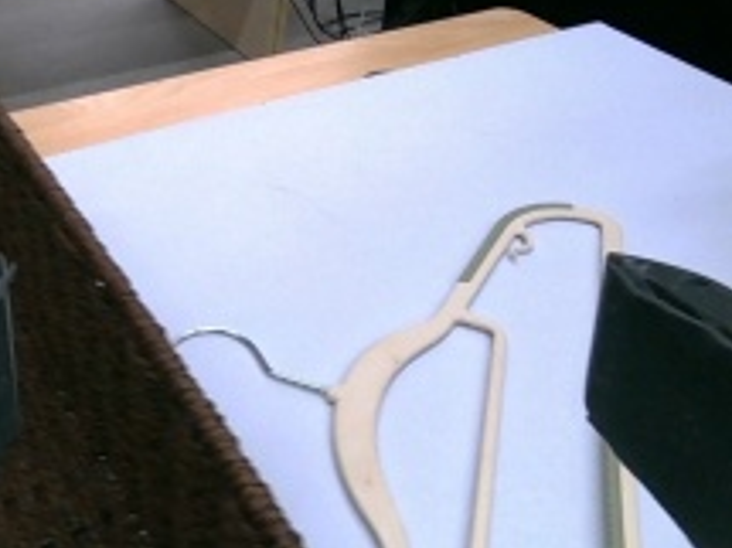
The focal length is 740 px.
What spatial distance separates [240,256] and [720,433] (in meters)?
0.33

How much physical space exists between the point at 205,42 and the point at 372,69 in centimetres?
143.5

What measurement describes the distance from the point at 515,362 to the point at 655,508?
0.282 ft

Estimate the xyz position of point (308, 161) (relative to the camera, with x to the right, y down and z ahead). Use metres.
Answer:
(-0.039, -0.074, 0.484)

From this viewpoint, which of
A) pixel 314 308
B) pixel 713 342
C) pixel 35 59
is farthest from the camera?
pixel 35 59

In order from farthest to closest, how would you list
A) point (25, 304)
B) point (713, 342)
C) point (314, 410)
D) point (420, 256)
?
point (420, 256) > point (314, 410) > point (25, 304) > point (713, 342)

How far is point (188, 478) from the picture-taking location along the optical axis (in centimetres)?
19.1

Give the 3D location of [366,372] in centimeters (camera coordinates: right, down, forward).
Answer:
(-0.1, 4.6, 35.3)

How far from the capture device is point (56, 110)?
513 mm

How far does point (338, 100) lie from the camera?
21.85 inches

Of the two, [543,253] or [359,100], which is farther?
[359,100]

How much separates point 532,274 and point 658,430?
1.149ft

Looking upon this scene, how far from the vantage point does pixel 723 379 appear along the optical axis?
8.4cm

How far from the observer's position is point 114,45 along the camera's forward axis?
1842 millimetres

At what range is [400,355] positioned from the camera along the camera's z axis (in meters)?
0.36

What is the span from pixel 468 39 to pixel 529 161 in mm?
245

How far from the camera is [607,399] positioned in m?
0.10

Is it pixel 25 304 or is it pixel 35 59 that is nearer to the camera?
pixel 25 304

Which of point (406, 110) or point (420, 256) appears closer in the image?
point (420, 256)

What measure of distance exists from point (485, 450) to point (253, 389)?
0.339 ft

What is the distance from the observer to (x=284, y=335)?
363 millimetres

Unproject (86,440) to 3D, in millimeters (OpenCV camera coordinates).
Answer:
(-111, 67, 282)

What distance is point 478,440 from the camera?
340mm
